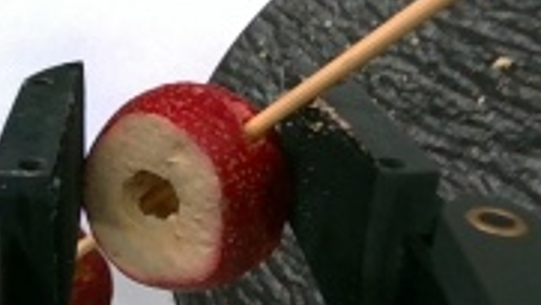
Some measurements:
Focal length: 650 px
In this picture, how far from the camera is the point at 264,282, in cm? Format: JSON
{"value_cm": 19}

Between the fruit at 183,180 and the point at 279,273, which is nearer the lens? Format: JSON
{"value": "fruit at 183,180"}

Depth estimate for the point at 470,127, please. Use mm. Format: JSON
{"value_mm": 197}

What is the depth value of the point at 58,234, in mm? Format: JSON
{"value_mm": 74}

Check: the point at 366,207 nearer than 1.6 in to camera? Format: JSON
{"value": false}

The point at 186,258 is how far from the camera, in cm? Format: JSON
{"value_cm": 9}

